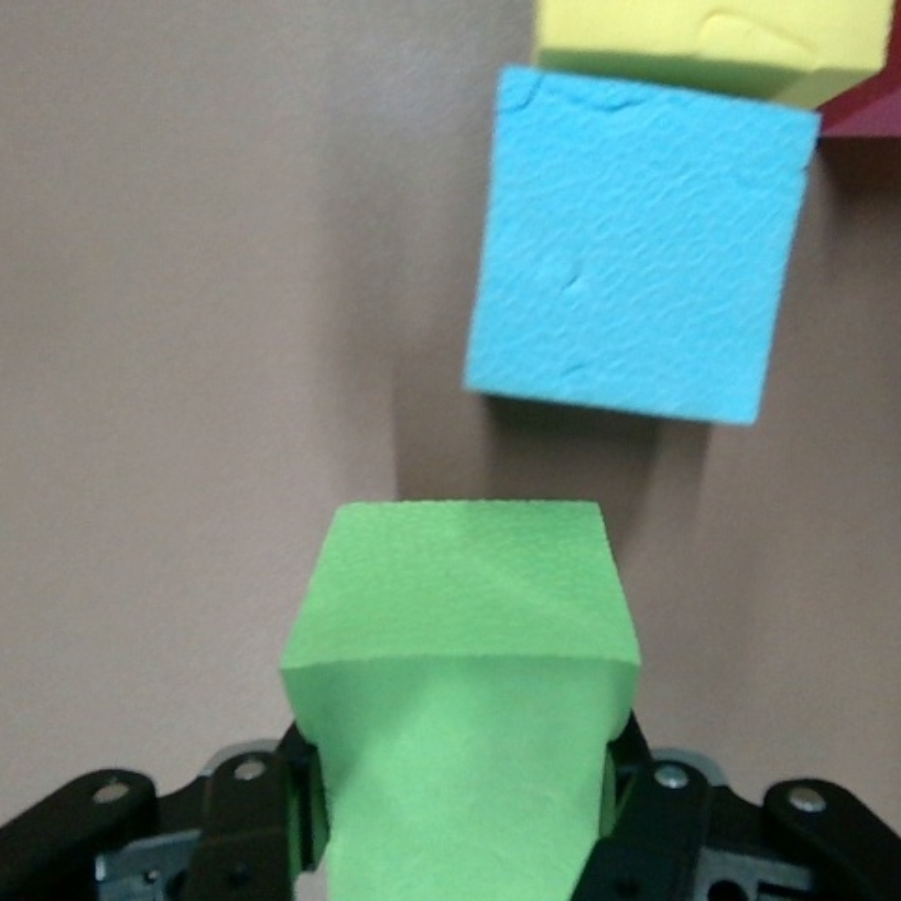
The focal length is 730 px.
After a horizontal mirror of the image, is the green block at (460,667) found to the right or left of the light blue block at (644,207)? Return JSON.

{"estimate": "right"}

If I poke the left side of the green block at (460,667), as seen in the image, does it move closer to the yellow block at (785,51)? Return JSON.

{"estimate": "yes"}

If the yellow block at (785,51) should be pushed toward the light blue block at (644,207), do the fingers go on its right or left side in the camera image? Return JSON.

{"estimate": "right"}

